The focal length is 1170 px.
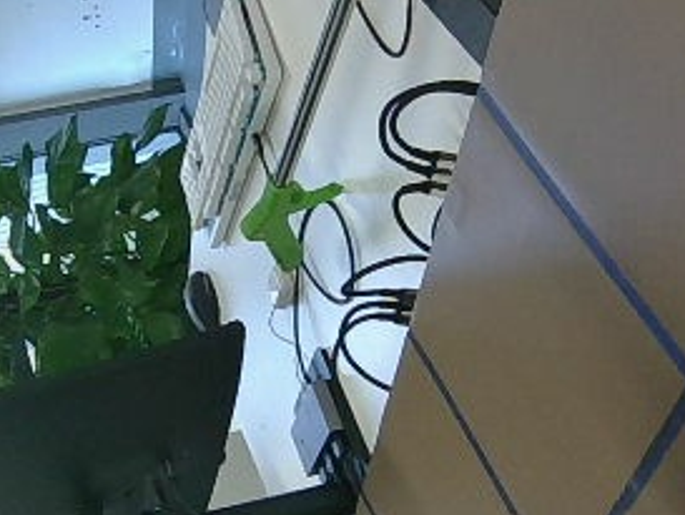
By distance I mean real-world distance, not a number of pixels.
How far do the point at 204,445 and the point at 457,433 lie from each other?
0.455 m

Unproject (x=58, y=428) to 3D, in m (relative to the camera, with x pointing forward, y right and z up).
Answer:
(1.119, -0.277, -0.168)

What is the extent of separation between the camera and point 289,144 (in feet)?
3.484

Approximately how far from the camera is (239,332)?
1.126 m

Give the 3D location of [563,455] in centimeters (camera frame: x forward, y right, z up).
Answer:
(74.6, 13.6, -12.4)

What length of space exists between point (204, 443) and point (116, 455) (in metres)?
0.102

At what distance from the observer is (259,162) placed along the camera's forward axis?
140.9cm

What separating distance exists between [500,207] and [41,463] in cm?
61.6

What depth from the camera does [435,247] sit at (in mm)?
850

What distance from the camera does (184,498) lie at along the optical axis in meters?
1.338

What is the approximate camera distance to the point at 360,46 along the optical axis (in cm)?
107.8

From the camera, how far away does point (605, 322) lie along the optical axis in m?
0.675

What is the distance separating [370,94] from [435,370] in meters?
0.303

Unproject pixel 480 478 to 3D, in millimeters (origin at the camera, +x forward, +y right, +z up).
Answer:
(860, 99, -160)

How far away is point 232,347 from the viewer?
1.140m

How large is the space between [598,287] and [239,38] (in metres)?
0.712

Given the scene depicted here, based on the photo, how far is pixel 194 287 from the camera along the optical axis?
1.782m

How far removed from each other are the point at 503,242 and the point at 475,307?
7.1 centimetres
